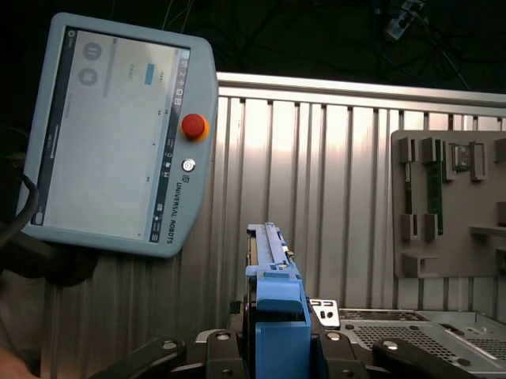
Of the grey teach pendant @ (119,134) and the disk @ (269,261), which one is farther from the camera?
grey teach pendant
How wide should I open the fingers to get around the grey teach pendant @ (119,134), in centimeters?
23.2
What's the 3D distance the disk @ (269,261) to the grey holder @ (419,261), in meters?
0.355
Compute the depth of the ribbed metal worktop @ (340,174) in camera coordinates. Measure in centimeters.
45.7
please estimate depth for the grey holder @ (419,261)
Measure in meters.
0.420
